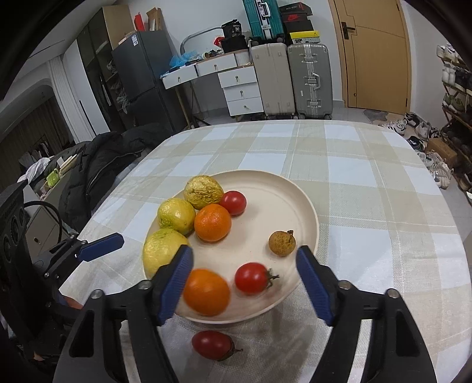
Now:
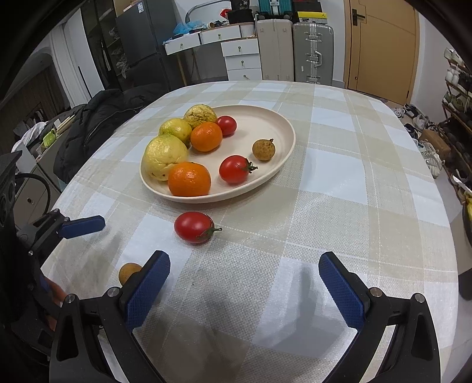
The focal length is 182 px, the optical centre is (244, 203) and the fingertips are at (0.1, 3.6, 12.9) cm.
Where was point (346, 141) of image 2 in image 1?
[370, 206]
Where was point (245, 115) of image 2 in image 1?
[255, 182]
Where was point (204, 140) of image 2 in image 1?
[211, 232]
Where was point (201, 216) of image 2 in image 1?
[221, 337]
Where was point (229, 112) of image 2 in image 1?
[236, 179]
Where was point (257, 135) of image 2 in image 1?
[271, 215]
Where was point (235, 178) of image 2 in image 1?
[254, 291]
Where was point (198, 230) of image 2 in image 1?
[218, 352]
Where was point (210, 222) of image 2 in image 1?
[230, 343]
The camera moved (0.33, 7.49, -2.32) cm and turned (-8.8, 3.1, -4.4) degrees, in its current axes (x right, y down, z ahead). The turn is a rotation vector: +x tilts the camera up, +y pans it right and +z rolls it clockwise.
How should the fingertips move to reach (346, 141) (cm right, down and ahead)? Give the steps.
In image 1: (370, 206)
Lens distortion: too large to triangulate
Depth ~ 22.2 cm
Right of the camera ~ 14.8 cm
Down from the camera ~ -9.0 cm
From the fingertips = (right, down, depth) - fingertips = (14.8, -9.0, 22.2) - (0.1, 3.6, 12.9) = (14.7, -12.6, 9.3) cm
If I closed now, would that point be between the fingertips? no
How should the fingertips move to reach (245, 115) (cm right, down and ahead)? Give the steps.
In image 1: (255, 182)
Lens distortion: too large to triangulate
Depth ~ 26.7 cm
Right of the camera ~ 0.2 cm
Down from the camera ~ -14.1 cm
From the fingertips = (right, down, depth) - fingertips = (0.2, -14.1, 26.7) - (0.1, 3.6, 12.9) = (0.1, -17.7, 13.8) cm
If I closed now, would that point be between the fingertips? no
